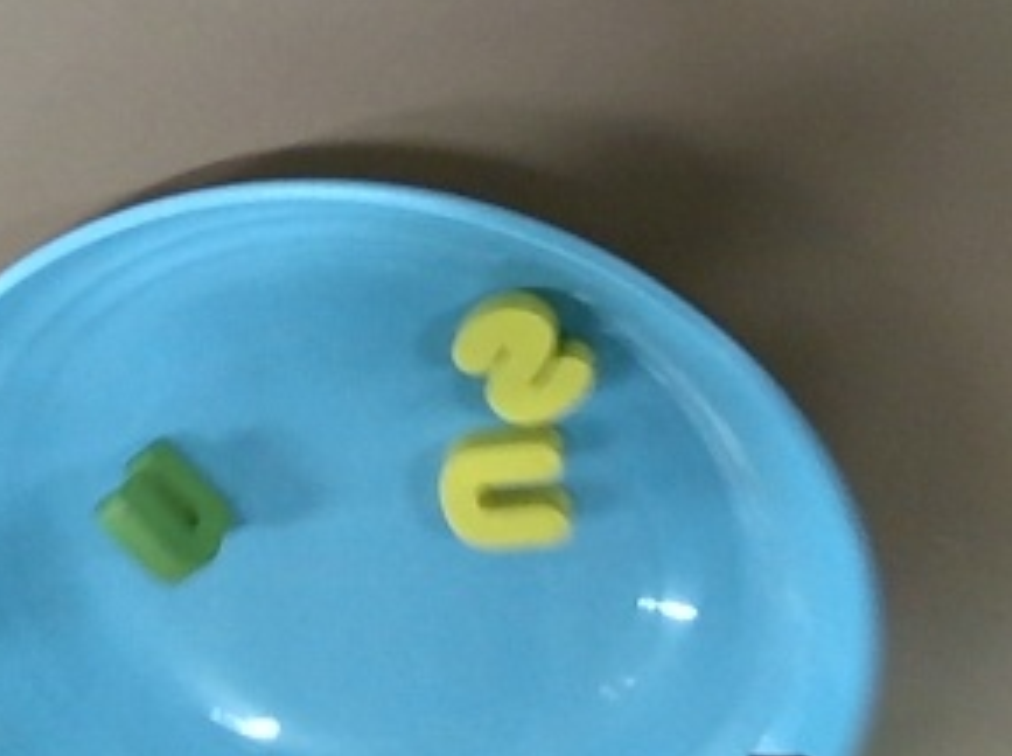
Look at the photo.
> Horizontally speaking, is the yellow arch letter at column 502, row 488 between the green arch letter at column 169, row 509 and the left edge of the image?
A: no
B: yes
A
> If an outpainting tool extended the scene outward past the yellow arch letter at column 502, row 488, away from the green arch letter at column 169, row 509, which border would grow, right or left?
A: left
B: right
B
